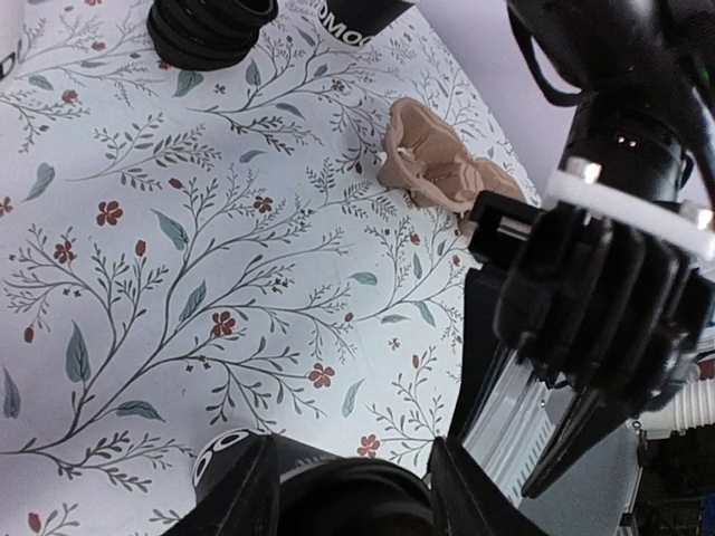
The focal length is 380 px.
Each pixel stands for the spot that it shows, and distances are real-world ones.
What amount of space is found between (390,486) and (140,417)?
140 mm

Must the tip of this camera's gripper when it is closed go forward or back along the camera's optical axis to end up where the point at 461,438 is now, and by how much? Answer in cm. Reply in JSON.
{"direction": "forward", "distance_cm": 4.6}

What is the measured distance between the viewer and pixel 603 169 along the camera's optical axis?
11.6cm

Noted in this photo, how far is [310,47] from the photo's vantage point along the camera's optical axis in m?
0.338

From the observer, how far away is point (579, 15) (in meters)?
0.086

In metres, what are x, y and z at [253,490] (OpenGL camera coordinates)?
(-0.021, -0.048, -0.068)

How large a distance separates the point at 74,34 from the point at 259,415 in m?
0.305

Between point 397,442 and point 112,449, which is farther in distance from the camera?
point 397,442

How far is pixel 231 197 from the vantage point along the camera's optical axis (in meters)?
0.244

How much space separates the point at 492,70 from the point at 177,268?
57.3 centimetres

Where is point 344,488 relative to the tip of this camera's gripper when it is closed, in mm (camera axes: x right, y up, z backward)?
(-3, -17, -9)

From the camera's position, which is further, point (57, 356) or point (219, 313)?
point (219, 313)

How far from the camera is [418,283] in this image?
12.70 inches

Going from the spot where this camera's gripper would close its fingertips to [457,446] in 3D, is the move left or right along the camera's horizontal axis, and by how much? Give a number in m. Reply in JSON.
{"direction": "right", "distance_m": 0.025}

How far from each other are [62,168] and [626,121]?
28.6cm

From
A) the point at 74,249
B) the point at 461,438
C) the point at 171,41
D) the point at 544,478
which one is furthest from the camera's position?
the point at 171,41

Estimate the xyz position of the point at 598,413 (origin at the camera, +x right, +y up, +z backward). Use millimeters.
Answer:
(82, -51, -103)

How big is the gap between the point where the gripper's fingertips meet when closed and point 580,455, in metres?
0.084

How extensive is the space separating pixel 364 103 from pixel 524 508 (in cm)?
45.7

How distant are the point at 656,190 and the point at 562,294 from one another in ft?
0.343

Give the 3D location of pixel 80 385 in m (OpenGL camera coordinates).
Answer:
(-0.142, -0.064, -0.156)

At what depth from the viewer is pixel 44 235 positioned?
0.537ft

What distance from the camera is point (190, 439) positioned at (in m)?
0.182

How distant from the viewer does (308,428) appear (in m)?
0.225

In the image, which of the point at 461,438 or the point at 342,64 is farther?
the point at 342,64

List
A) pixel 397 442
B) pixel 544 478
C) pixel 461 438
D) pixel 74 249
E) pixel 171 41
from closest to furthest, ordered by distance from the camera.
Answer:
pixel 544 478
pixel 461 438
pixel 74 249
pixel 171 41
pixel 397 442

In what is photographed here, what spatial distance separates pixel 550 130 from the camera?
0.539 metres
